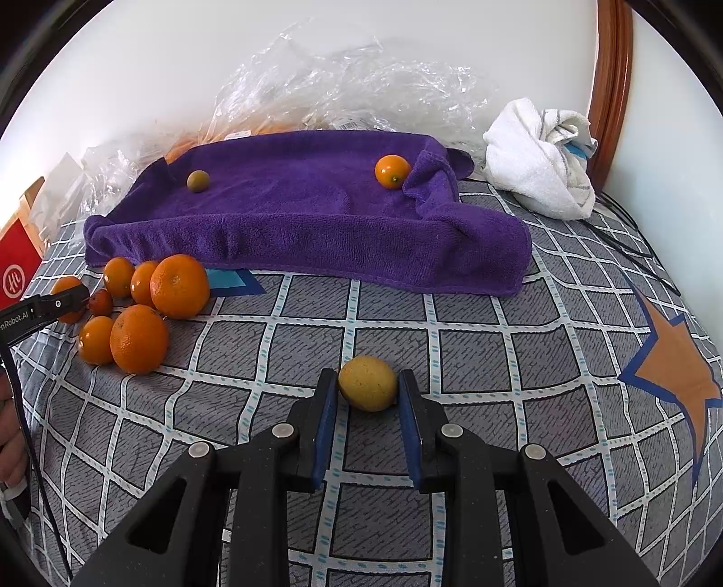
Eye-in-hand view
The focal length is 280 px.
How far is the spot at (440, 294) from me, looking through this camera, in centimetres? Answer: 16.1 cm.
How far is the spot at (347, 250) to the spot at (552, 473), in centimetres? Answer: 14.4 cm.
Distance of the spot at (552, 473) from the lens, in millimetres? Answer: 51 mm.
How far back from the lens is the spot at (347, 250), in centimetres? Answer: 15.7 cm.
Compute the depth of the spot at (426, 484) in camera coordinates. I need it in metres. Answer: 0.062 m.
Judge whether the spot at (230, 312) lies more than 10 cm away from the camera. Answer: Yes.
